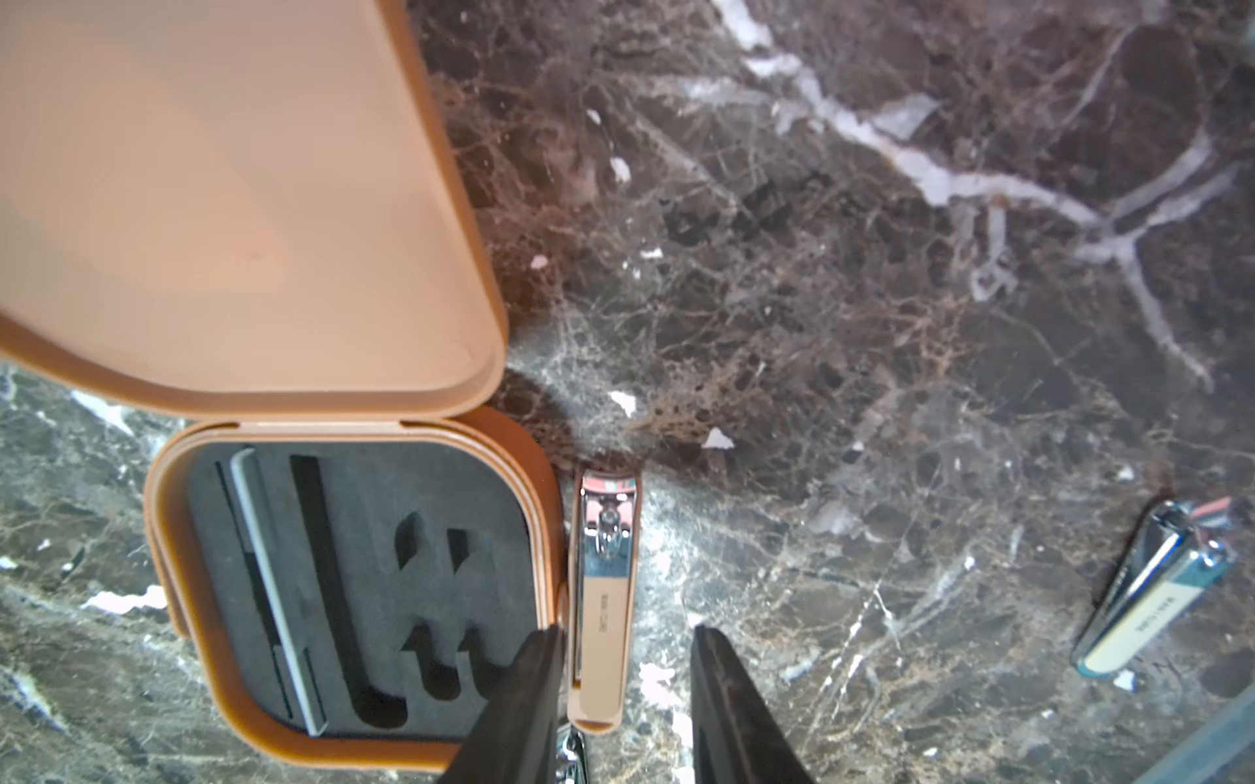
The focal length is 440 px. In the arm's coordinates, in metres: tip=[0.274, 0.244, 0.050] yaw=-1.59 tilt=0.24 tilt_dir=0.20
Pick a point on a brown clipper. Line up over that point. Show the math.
Brown clipper: pixel (604, 609)
Spot straight below the gripper: (629, 575)
Offset right in the image ~ -0.007 m
Offset up in the image ~ -0.011 m
Image right, in the arm's axes = (cos(yaw), sin(yaw)) = (cos(-1.59), sin(-1.59)) = (-0.019, -1.000)
Image up, in the arm's axes = (-sin(yaw), cos(yaw)) = (1.000, -0.019)
Move = offset right * image right + offset up * image up = -0.007 * (-0.019, -1.000) + (-0.011) * (1.000, -0.019) = (-0.011, 0.007) m
New position = tip + move = (0.274, 0.244) + (-0.011, 0.007) = (0.263, 0.251) m
Length of the move = sqrt((-0.011)**2 + 0.007**2) = 0.013 m
Lined up to begin with (within 0.02 m)? 0.013 < 0.02, so yes
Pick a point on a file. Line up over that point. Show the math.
File: pixel (278, 590)
Spot straight below the gripper: (629, 575)
Offset right in the image ~ -0.101 m
Offset up in the image ~ -0.008 m
Image right, in the arm's axes = (cos(yaw), sin(yaw)) = (cos(-1.59), sin(-1.59)) = (-0.019, -1.000)
Image up, in the arm's axes = (-sin(yaw), cos(yaw)) = (1.000, -0.019)
Move = offset right * image right + offset up * image up = -0.101 * (-0.019, -1.000) + (-0.008) * (1.000, -0.019) = (-0.006, 0.101) m
New position = tip + move = (0.274, 0.244) + (-0.006, 0.101) = (0.268, 0.345) m
Length of the move = sqrt((-0.006)**2 + 0.101**2) = 0.101 m
Lined up to begin with (within 0.02 m)? 0.101 >= 0.02, so no
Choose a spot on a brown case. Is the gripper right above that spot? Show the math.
Brown case: pixel (352, 584)
Spot straight below the gripper: (629, 575)
Offset right in the image ~ -0.080 m
Offset up in the image ~ -0.007 m
Image right, in the arm's axes = (cos(yaw), sin(yaw)) = (cos(-1.59), sin(-1.59)) = (-0.019, -1.000)
Image up, in the arm's axes = (-sin(yaw), cos(yaw)) = (1.000, -0.019)
Move = offset right * image right + offset up * image up = -0.080 * (-0.019, -1.000) + (-0.007) * (1.000, -0.019) = (-0.005, 0.080) m
New position = tip + move = (0.274, 0.244) + (-0.005, 0.080) = (0.269, 0.324) m
Length of the move = sqrt((-0.005)**2 + 0.080**2) = 0.080 m
Lined up (within 0.02 m)? 0.080 >= 0.02, so no
